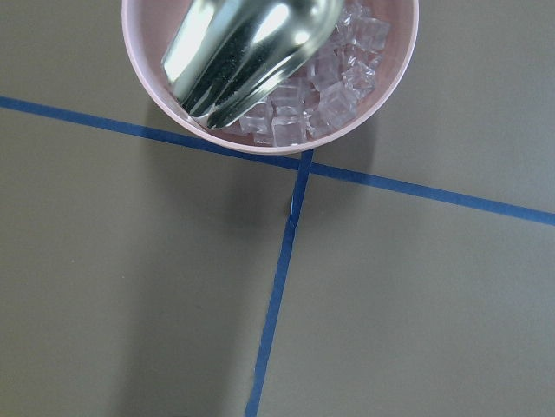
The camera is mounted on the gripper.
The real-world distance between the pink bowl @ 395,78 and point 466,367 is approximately 24.8 cm.
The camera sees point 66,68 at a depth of 36.6 cm.
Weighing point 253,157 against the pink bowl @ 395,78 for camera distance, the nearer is the pink bowl @ 395,78.
